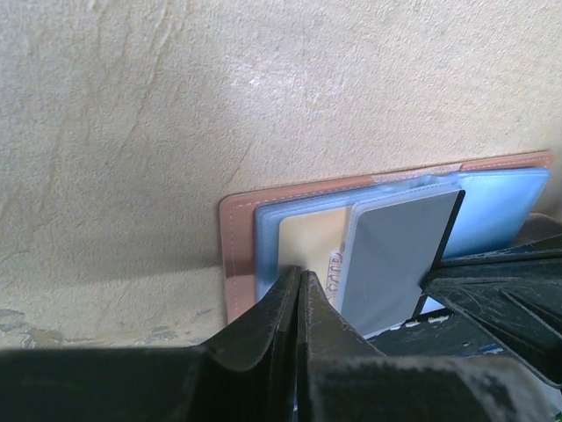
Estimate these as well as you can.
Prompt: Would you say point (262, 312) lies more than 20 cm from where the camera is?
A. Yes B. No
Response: B

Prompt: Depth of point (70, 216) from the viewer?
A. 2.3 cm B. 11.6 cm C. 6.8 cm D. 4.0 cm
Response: B

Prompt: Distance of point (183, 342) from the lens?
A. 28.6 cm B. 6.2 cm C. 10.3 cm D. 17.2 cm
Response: D

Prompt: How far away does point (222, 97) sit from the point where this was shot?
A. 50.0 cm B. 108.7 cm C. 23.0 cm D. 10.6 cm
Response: D

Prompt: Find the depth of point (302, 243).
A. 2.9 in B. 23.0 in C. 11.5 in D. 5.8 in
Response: D

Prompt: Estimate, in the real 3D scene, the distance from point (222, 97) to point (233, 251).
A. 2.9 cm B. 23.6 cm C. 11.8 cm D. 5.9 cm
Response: D

